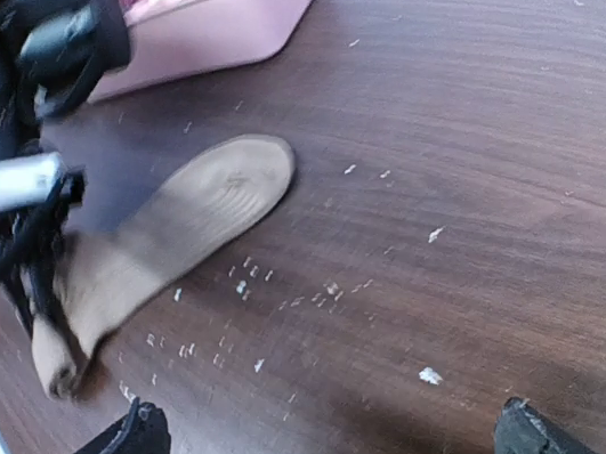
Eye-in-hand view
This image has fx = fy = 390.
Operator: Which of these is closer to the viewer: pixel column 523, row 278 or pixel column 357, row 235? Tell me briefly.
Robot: Closer: pixel column 523, row 278
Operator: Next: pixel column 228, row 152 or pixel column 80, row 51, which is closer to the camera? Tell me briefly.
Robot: I'd say pixel column 80, row 51.
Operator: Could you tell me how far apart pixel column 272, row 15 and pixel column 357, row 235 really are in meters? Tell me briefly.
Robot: Best guess: 0.23 metres.
